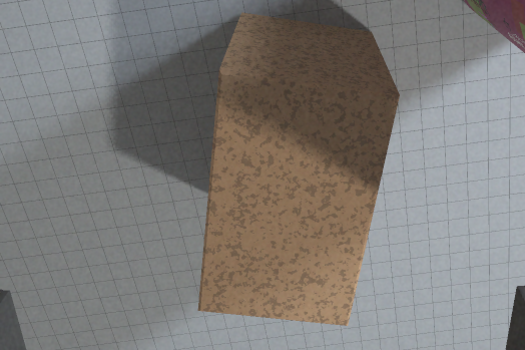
Input: Along the approach direction, how far must the gripper still advance to reach the surface at 162,287?
Output: 0.105 m.
Input: Is the surface at 162,287 right of the gripper or left of it?
Output: Left.
Input: For the tool to point directly at the box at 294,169, does it move up or down in the camera picture?
Output: Up.
Input: By how much, and which way, is the surface at 303,228 off to the side of the gripper?
Output: Right by 0.007 m.
Input: With depth held fixed, what translation aligns the gripper with the surface at 122,32?
Output: Left by 0.055 m, then up by 0.036 m.
Input: How far laterally do the gripper fingers have to travel to be aligned with the box?
Output: Right by 0.005 m.
Input: Depth estimate for the box, please.
Output: 0.160 m.
Input: How much farther forward along the approach axis is the surface at 122,32 than the fingertips?
Output: 0.106 m.
